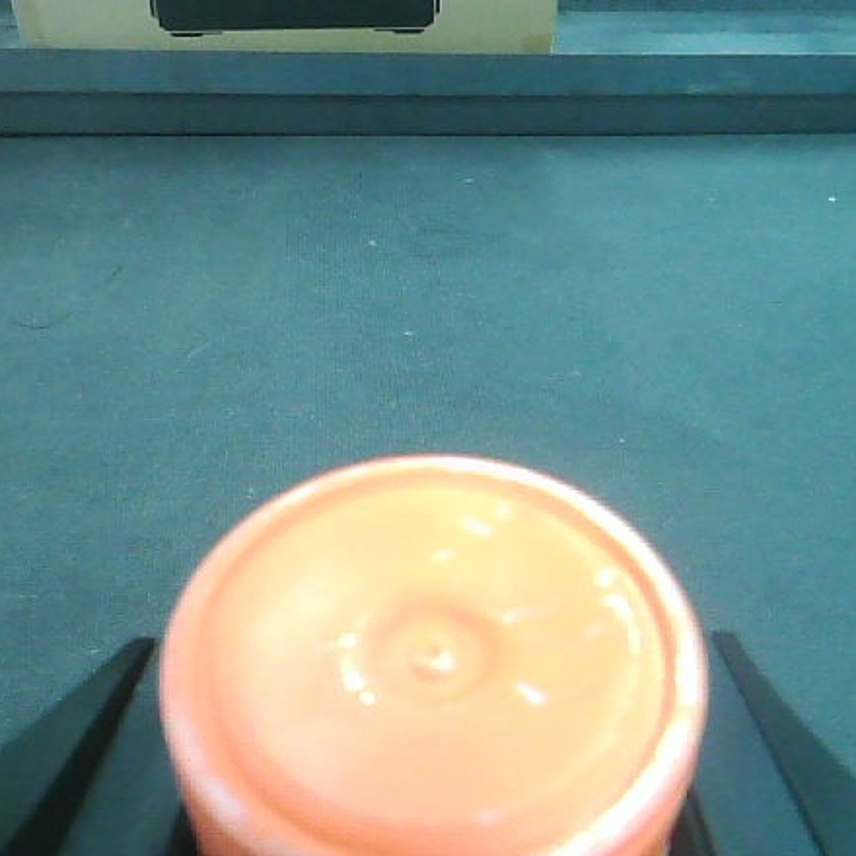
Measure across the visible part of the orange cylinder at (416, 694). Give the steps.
Real size ≈ 4.8 cm
Edges: (162, 694), (705, 694)
Size in the image = 705 - 162 = 543 px
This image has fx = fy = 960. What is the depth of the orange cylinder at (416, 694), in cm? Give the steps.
Distance = focal length · real size / size in the image = 960 · 4.8 / 543 = 8.5 cm
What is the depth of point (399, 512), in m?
0.10
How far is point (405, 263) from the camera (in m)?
0.76
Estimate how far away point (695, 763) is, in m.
0.09
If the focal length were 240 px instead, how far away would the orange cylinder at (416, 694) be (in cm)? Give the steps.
Distance = focal length · real size / size in the image = 240 · 4.8 / 543 = 2.1 cm
